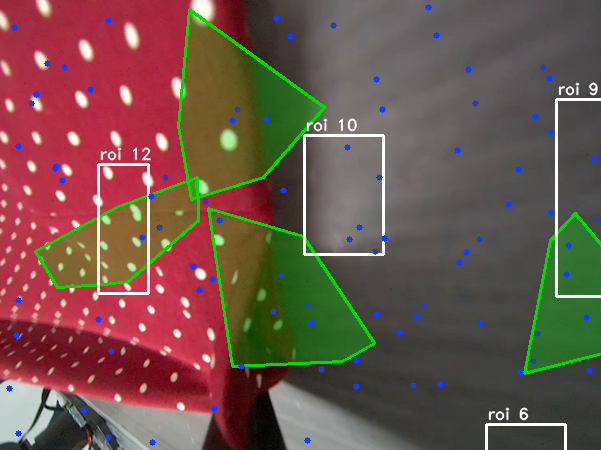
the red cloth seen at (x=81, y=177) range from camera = 7.4 centimeters.
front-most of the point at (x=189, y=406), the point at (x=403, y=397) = The point at (x=403, y=397).
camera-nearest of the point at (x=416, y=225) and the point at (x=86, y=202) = The point at (x=416, y=225).
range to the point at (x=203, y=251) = 7.3 centimeters.
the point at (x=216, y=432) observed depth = 6.3 centimeters.
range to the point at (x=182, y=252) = 7.6 centimeters.
